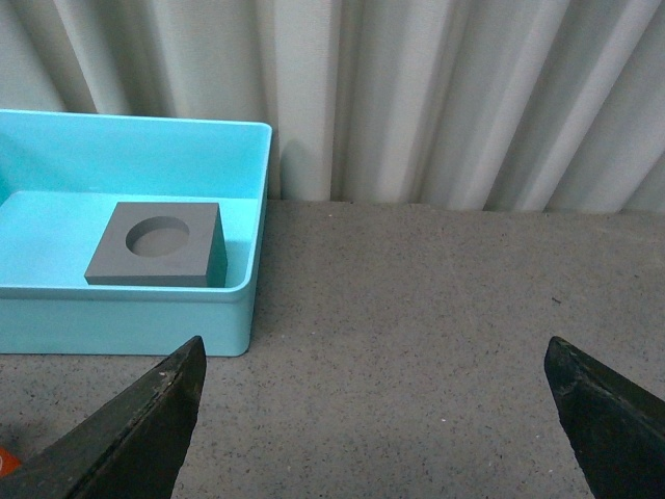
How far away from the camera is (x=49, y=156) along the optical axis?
0.464 m

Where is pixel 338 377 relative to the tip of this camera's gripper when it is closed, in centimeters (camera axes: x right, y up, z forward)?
(-0.4, -8.2, 25.1)

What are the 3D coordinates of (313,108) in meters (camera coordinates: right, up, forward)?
(-0.022, 0.158, 0.448)

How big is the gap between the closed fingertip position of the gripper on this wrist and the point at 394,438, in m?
0.252

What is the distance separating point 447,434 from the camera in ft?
1.064

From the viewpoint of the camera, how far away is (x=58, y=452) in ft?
0.208

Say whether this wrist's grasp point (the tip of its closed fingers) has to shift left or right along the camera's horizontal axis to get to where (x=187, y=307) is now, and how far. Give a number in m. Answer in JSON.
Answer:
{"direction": "left", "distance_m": 0.112}

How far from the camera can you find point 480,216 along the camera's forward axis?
535 mm

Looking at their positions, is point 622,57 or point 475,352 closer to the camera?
point 475,352

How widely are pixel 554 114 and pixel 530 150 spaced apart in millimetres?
51

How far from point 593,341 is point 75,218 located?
56.7cm

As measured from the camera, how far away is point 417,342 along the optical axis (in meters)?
0.384

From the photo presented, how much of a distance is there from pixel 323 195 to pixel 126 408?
1.560 ft

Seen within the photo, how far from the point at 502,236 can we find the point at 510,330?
0.484 feet

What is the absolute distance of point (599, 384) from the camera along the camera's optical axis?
0.266 ft

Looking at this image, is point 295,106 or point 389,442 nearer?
point 389,442

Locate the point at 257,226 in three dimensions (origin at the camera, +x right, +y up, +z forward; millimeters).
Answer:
(-61, 23, 330)

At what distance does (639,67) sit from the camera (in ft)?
1.510

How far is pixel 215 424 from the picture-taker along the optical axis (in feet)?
1.033

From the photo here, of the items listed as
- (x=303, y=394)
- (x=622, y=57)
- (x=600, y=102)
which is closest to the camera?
(x=303, y=394)

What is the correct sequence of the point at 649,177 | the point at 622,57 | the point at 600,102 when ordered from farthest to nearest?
the point at 649,177, the point at 600,102, the point at 622,57

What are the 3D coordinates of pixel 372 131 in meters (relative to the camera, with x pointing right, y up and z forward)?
(0.047, 0.149, 0.501)

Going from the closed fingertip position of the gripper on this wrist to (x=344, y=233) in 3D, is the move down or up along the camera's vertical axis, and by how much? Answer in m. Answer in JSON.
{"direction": "up", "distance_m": 0.047}

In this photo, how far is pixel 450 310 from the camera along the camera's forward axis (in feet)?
1.363

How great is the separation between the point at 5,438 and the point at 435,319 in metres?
0.360

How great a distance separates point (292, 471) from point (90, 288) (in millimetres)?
189

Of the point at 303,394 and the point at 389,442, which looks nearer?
the point at 389,442
